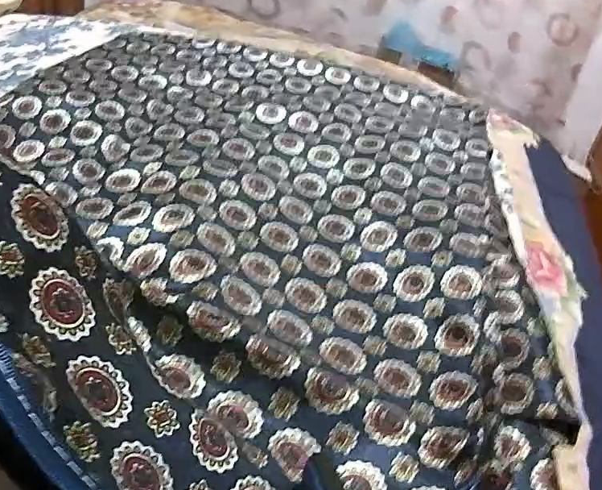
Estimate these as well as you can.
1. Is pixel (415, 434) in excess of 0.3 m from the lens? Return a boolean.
False
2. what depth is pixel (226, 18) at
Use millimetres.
1463 mm.
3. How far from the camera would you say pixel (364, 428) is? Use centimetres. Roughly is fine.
14 cm.
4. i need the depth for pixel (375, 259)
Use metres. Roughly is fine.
0.20 m.
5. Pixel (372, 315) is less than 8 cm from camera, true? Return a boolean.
False
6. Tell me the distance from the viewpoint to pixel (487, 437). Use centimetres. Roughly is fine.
14 cm.
